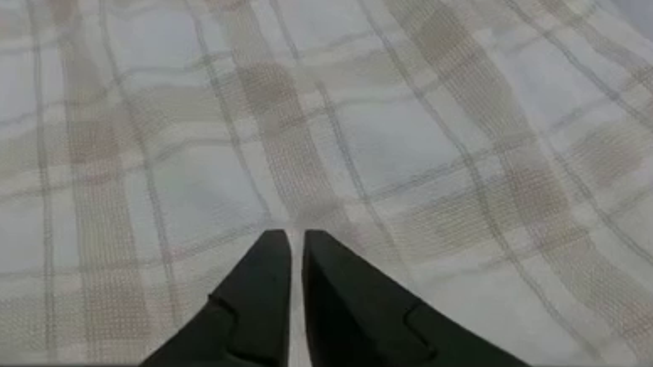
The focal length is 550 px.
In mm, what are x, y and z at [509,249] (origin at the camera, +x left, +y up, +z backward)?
(-60, -22, -195)

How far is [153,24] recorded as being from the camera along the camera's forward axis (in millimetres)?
228

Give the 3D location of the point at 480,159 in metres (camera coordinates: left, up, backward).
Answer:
(-0.055, 0.009, -0.210)

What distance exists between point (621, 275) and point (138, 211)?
0.16 meters

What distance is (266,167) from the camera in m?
0.20

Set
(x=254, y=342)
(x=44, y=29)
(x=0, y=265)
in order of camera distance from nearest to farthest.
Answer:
(x=254, y=342) → (x=0, y=265) → (x=44, y=29)

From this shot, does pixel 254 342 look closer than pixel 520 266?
Yes

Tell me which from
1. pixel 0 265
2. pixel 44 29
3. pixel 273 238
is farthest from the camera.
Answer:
pixel 44 29

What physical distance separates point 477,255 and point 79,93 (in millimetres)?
162

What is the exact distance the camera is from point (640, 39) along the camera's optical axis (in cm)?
24.4

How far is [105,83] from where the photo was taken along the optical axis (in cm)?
21.2

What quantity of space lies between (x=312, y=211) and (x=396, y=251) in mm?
31

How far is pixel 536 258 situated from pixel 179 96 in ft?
0.47

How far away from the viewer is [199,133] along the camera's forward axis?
0.671ft

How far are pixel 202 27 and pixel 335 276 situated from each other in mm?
174

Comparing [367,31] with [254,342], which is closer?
[254,342]

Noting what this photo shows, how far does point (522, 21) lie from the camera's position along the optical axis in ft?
0.80

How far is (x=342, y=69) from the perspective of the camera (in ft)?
0.74

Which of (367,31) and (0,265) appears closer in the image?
(0,265)

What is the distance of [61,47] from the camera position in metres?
0.22

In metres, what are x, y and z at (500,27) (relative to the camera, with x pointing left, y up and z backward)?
(-0.073, 0.067, -0.241)

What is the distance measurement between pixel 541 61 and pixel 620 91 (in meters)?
0.03

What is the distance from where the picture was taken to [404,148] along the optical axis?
0.21 meters
